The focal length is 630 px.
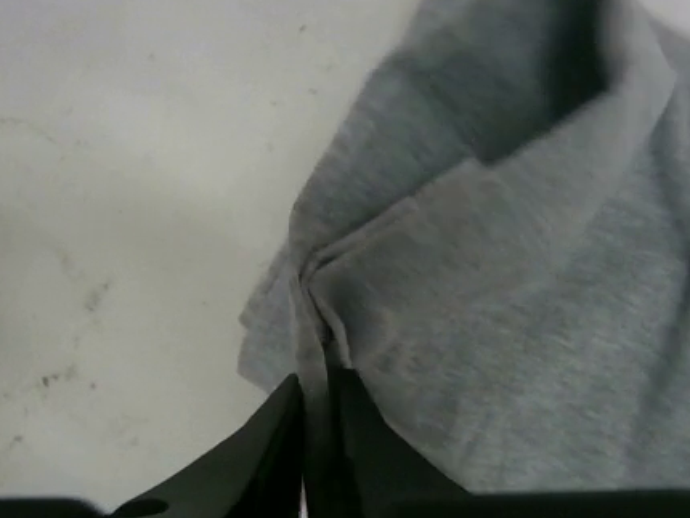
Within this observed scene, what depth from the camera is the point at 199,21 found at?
25.8 centimetres

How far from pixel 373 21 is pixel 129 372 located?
6.82 inches

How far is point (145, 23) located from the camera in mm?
266

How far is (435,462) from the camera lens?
0.671 ft

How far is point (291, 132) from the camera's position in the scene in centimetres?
24.5

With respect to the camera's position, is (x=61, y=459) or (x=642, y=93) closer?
(x=642, y=93)

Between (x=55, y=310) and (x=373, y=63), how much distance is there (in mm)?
175

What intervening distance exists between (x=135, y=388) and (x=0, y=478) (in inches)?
3.65

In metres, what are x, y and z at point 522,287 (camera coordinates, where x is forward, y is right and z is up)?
(0.199, 0.056, -0.009)

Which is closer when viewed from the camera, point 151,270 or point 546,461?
point 546,461

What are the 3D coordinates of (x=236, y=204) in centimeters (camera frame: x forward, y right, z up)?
(25.3, -4.3, 2.1)

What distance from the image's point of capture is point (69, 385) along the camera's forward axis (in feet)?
0.916

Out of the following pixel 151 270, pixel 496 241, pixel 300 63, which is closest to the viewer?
pixel 496 241

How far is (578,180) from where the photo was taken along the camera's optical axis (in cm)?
18.5

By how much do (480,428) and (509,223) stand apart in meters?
0.067

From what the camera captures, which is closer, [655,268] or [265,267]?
[655,268]

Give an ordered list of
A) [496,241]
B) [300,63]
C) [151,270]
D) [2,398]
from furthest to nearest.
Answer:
1. [2,398]
2. [151,270]
3. [300,63]
4. [496,241]

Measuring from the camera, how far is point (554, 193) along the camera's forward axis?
185 millimetres

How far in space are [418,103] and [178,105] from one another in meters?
0.104

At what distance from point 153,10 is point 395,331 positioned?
0.172 metres

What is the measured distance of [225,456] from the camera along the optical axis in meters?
0.094

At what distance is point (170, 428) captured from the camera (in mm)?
262

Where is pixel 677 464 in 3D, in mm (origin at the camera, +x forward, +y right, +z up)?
(182, 99, -61)
